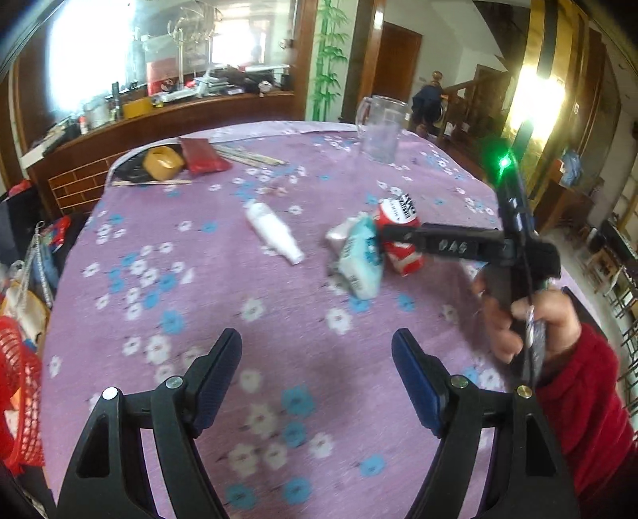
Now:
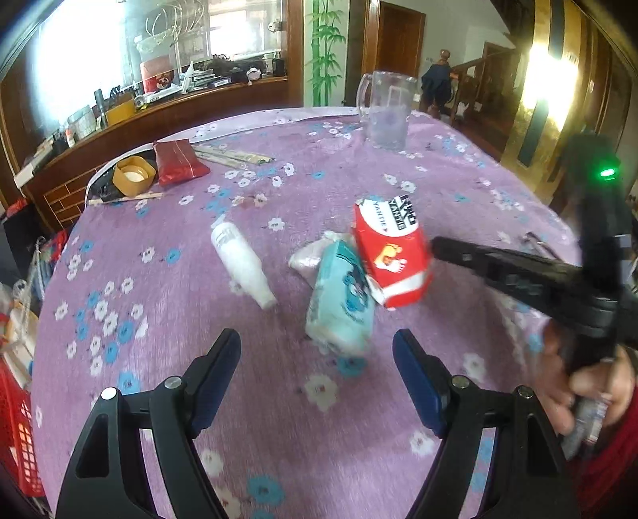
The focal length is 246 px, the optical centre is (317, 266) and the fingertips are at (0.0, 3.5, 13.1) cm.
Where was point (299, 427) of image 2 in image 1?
[323, 345]
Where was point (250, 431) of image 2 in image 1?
[284, 350]
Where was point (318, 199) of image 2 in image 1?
[326, 195]
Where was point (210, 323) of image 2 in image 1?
[249, 274]
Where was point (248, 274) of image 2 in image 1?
[282, 240]
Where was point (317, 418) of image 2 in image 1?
[335, 337]
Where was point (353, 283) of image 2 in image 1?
[373, 248]
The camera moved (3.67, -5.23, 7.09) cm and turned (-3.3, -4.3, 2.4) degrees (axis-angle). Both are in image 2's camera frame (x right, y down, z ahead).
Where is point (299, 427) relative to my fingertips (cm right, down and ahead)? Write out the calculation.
Match in image 1: (323, 345)
Lens distortion: too large to triangulate
Depth ≈ 14.1 cm
Right of the camera ≈ -1.2 cm
Down from the camera ≈ 10.9 cm
From the fingertips = (right, down, depth) - fingertips = (-1.2, 10.9, 14.1) - (0.0, 3.5, 13.1) = (-1.2, 7.4, 1.0) cm
If I closed now, would that point be between the fingertips? no
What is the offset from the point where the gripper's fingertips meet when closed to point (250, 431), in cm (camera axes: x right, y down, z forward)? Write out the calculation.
Match in image 1: (284, 350)
Lens distortion: too large to triangulate
Depth ≈ 13.7 cm
Right of the camera ≈ -4.6 cm
Down from the camera ≈ 11.4 cm
From the fingertips = (right, down, depth) - fingertips = (-4.6, 11.4, 13.7) - (0.0, 3.5, 13.1) = (-4.6, 7.9, 0.6) cm
If I closed now, would that point be between the fingertips? no
